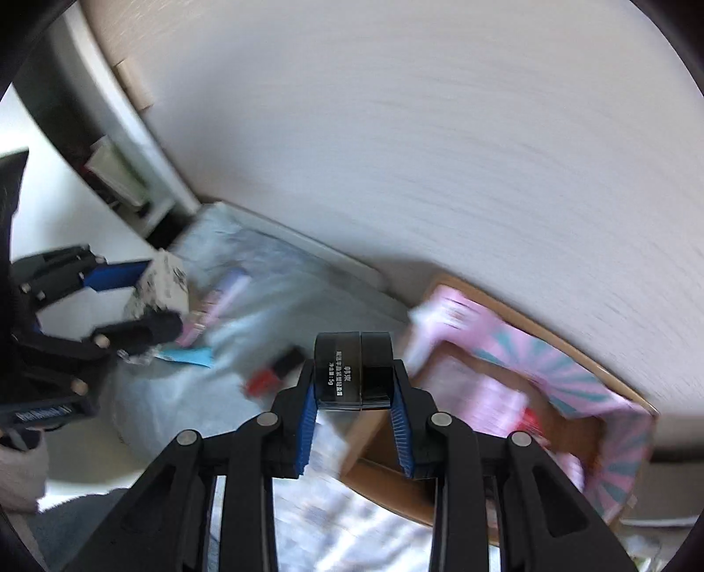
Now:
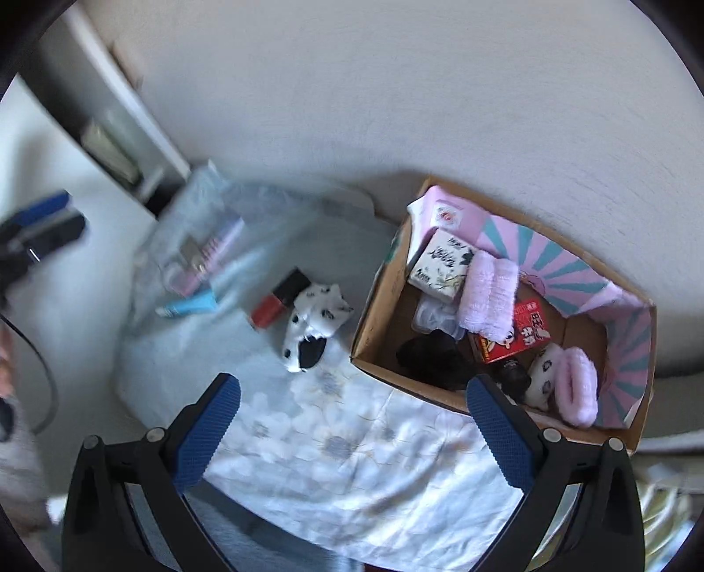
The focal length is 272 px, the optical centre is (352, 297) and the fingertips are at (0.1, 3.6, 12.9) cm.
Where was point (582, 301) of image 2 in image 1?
[585, 407]
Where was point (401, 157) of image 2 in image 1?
[419, 247]
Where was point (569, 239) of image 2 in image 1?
[583, 352]
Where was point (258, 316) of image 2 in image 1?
[252, 384]
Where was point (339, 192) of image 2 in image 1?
[348, 264]
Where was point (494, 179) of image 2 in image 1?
[515, 286]
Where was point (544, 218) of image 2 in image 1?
[561, 330]
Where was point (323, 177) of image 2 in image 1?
[335, 248]
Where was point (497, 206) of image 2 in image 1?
[513, 314]
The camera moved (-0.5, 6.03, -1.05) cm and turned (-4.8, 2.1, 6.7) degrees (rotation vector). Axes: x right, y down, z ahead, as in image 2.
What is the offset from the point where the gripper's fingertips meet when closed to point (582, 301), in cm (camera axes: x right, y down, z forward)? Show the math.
Same point in image 1: (585, 407)
Lens distortion: too large to triangulate
Depth by eye ≈ 20.6 cm
Right of the camera ≈ 23.9 cm
Down from the camera ≈ 0.4 cm
From the fingertips = (right, down, depth) - fingertips = (23.9, 0.4, 20.6) - (0.1, 3.6, 12.9) = (23.8, -3.2, 7.7) cm
Would the fingertips close on that exact spot? no
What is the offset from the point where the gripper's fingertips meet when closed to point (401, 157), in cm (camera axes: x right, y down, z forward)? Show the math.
Same point in image 1: (419, 247)
Lens distortion: too large to triangulate
Depth by eye ≈ 20.7 cm
Right of the camera ≈ 4.2 cm
Down from the camera ≈ -12.0 cm
From the fingertips = (right, down, depth) - fingertips = (4.2, -12.0, 20.7) - (0.1, 3.6, 12.9) = (4.1, -15.6, 7.8) cm
Would the fingertips close on that exact spot? no
